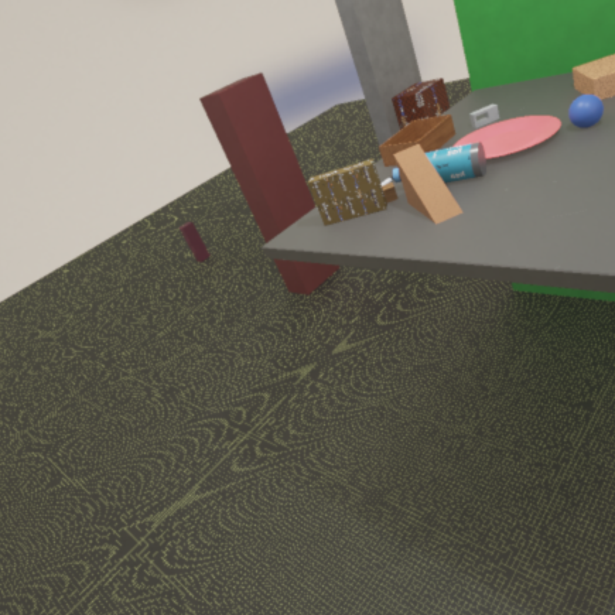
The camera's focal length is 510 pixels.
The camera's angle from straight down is 62°.
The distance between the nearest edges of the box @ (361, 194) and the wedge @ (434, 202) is 0.05m.
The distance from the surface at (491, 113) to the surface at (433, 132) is 0.18m.
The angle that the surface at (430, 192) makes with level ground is 36°.
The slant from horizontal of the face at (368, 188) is 90°.
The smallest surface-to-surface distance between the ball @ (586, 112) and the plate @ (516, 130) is 0.02m.
